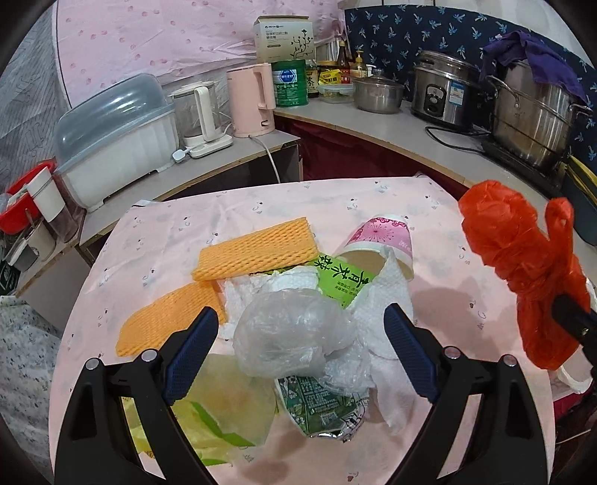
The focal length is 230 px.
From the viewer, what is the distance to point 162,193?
48.2cm

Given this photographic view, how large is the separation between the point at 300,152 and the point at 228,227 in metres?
0.451

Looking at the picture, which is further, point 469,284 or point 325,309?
point 469,284

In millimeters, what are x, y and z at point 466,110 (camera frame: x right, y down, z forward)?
(544, -429, 503)

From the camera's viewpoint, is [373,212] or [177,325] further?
[373,212]

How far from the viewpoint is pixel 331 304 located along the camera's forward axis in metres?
0.160

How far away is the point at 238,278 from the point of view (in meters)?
0.238

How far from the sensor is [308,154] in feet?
2.625

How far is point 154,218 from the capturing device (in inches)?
14.67

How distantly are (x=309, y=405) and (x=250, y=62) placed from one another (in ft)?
3.453

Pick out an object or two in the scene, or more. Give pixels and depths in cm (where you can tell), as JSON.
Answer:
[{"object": "counter", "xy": [392, 131], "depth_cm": 52.0}, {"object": "pink kettle", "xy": [253, 100], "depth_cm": 60.6}, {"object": "pink-clothed table", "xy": [157, 238], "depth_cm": 33.2}, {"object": "yellow-green bag", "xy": [221, 415]}, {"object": "rice cooker", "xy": [444, 92], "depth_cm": 49.0}, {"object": "crumpled clear plastic bag", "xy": [295, 332]}]

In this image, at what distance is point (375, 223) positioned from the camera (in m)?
0.265

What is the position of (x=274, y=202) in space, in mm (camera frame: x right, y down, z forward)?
(-41, -65, 367)

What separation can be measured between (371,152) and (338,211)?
1.077ft

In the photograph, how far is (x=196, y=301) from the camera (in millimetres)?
227

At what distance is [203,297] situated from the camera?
22.9 centimetres

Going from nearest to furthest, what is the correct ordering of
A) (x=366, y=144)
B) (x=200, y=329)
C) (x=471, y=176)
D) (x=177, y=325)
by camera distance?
(x=200, y=329) < (x=177, y=325) < (x=471, y=176) < (x=366, y=144)

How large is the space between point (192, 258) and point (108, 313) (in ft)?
0.525
